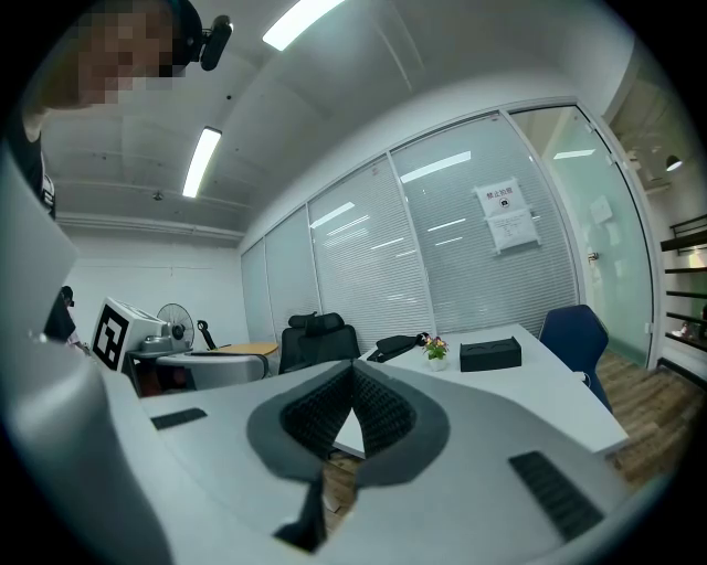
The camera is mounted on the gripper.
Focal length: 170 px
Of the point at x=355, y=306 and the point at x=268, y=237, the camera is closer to the point at x=355, y=306.
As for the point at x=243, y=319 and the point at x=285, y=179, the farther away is the point at x=243, y=319.
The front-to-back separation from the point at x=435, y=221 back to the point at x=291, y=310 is 0.94 meters.
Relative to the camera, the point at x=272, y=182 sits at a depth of 2.39 meters.
